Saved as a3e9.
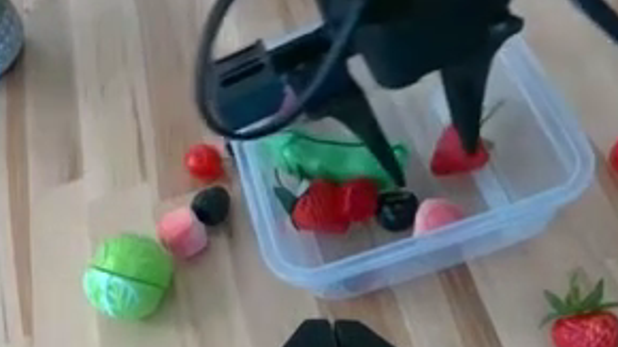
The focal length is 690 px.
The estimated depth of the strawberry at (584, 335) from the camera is 12.8 inches.
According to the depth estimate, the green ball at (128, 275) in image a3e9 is 15.6 inches from the camera.
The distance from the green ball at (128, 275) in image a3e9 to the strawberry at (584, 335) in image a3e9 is 9.7 inches.
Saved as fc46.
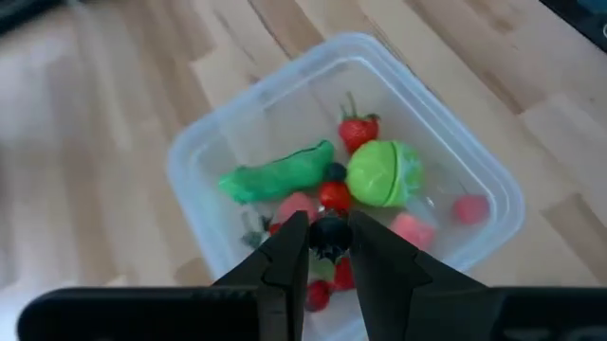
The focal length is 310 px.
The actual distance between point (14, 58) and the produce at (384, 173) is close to 19.2 inches.
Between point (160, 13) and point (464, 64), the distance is 13.7 inches.
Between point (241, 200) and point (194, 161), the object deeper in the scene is point (194, 161).
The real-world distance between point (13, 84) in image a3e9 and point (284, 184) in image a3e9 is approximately 10.9 inches.
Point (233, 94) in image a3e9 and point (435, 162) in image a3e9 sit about 5.3 inches from each other.
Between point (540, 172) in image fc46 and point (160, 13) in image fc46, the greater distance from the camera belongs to point (160, 13) in image fc46.
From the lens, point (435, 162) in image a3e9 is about 16.6 inches away.
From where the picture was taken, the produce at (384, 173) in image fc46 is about 8.1 inches away.
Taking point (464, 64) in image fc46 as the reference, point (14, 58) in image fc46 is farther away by 4.5 inches.
